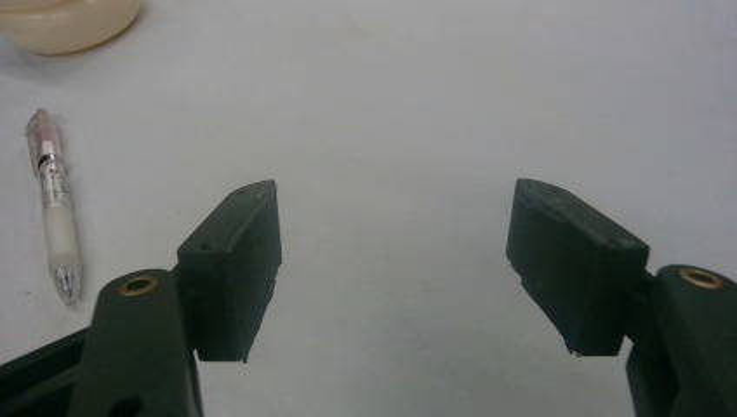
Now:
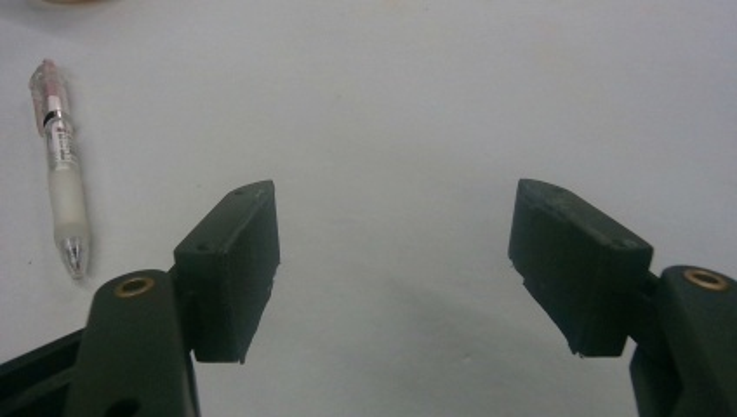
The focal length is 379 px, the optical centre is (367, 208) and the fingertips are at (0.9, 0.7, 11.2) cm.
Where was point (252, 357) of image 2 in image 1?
[254, 359]
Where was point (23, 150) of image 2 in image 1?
[20, 191]
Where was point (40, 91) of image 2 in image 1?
[35, 137]
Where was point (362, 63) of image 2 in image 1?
[333, 85]
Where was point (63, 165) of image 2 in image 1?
[56, 203]
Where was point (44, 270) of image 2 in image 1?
[40, 298]
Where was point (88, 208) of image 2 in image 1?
[79, 240]
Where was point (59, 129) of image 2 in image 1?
[52, 170]
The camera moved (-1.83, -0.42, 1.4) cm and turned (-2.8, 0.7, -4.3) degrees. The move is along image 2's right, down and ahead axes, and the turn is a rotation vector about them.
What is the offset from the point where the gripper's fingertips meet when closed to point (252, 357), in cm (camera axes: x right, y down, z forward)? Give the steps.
Same point in image 1: (254, 359)
Lens distortion: small
Corrected for the turn = (254, 359) rotated by (2.8, -0.7, 4.3) degrees = (241, 330)
Parallax in y = 330 − 357 = -27 px
Pixels from centre = 330 − 208 = 122 px
Depth = (focal length × move down − pixels from centre × move ahead) ÷ parallax = (379 × (-0.42) − 122 × 1.4) ÷ (-27) = (-159.18 − 170.8) ÷ (-27) = -329.98 ÷ (-27) = 12.2 cm
Right of the camera = (x − centre x) × depth ÷ focal length = (252 − 367) × 12.2 ÷ 379 = -3.7 cm
Down from the camera = (y − centre y) × depth ÷ focal length = (357 − 208) × 12.2 ÷ 379 = 4.8 cm
From the fingertips = (right, down, depth) − fingertips = (-3.7, 4.8, 12.2) − (0.9, 0.7, 11.2) = (-4.6, 4.1, 1.0) cm
If I closed now, would that point be between the fingertips? no
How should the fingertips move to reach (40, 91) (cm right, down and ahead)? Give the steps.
Same point in image 1: (35, 137)
Lens distortion: small, but the parallax is too slight for a reliable depth
Estimated depth ≈ 19.7 cm
Right of the camera ≈ -17.2 cm
Down from the camera ≈ -6.1 cm
From the fingertips = (right, down, depth) − fingertips = (-17.2, -6.1, 19.7) − (0.9, 0.7, 11.2) = (-18.1, -6.8, 8.5) cm
If I closed now, would that point be between the fingertips? no
